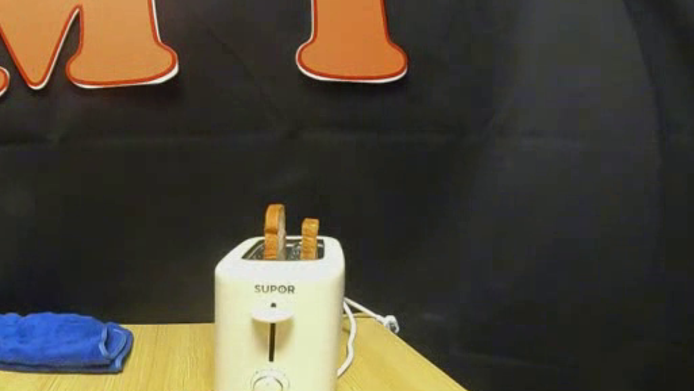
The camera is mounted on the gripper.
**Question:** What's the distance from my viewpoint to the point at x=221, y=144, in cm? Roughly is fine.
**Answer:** 58 cm.

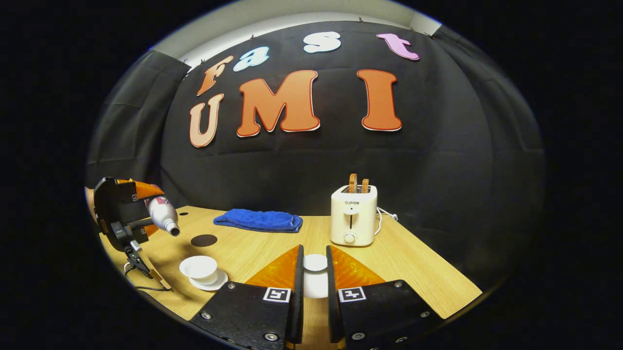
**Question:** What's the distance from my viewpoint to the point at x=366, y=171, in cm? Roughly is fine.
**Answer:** 59 cm.

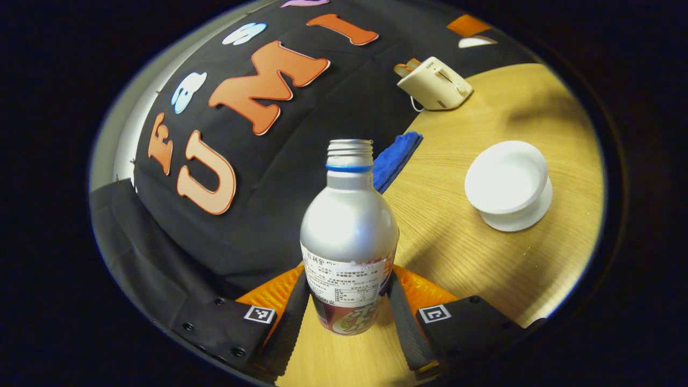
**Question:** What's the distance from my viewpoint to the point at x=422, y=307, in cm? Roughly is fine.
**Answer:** 7 cm.

